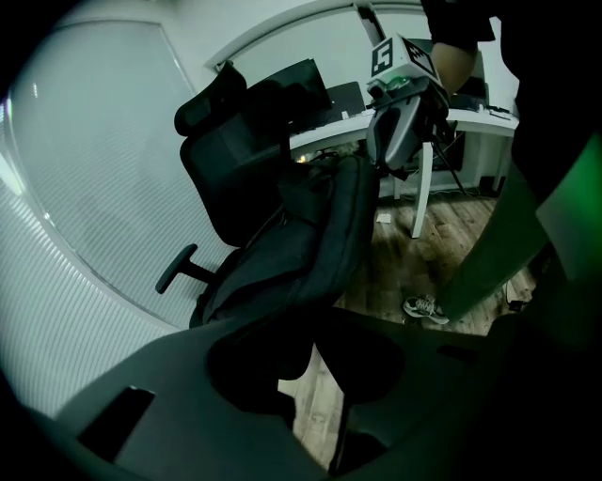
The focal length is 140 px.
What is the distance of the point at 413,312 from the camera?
1.752 ft

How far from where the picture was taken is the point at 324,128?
0.744 metres

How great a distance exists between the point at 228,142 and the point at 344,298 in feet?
3.115

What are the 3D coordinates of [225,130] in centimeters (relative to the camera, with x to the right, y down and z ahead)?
(-27.3, -39.5, 40.1)

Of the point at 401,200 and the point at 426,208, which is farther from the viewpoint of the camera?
the point at 401,200

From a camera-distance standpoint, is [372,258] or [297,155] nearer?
[297,155]

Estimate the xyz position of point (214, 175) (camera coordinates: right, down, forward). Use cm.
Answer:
(-34.6, -25.9, 49.3)

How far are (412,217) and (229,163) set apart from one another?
4.150 feet

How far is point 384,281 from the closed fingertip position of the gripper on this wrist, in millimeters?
827

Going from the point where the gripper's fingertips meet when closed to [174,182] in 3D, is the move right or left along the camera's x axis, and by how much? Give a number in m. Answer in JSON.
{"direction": "left", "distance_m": 0.733}

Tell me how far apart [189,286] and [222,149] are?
0.732 metres

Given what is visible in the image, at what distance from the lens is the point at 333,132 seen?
0.528 m

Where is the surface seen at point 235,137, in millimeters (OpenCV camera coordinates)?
(-228, -356, 407)

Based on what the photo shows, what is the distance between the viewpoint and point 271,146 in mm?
396

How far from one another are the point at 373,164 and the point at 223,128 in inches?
21.33

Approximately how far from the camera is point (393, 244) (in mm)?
886

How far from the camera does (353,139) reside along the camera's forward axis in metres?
0.532

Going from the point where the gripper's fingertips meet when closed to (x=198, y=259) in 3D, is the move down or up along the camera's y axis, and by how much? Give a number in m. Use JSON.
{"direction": "down", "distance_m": 0.071}

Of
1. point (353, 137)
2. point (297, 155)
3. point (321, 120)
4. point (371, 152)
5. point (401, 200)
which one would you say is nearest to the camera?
point (371, 152)

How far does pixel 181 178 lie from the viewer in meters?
0.657

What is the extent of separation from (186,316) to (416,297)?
122.7 cm

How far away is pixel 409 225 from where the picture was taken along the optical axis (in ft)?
3.033

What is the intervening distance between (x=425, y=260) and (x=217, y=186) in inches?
46.10

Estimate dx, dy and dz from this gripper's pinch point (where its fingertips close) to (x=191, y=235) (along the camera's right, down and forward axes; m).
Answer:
(-0.655, -0.077, 0.608)

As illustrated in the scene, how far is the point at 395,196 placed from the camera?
1181 mm

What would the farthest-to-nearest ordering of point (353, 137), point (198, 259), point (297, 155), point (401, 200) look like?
point (401, 200) → point (198, 259) → point (297, 155) → point (353, 137)

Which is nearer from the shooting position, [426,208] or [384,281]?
[384,281]
